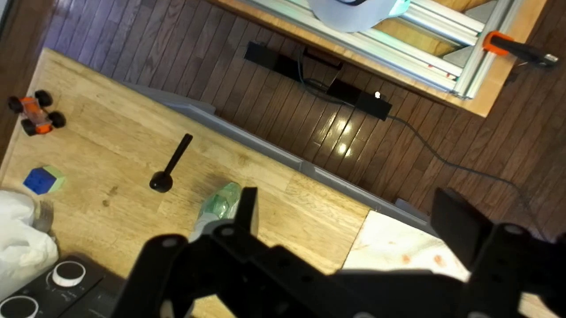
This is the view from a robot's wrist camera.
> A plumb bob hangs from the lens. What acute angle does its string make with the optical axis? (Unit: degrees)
5
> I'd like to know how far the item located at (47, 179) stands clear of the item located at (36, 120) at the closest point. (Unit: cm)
5.8
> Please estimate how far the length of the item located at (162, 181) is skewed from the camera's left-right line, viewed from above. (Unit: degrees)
65
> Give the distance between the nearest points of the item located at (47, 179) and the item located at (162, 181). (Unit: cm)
15.8
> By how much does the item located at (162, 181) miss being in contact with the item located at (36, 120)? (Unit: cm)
17.6
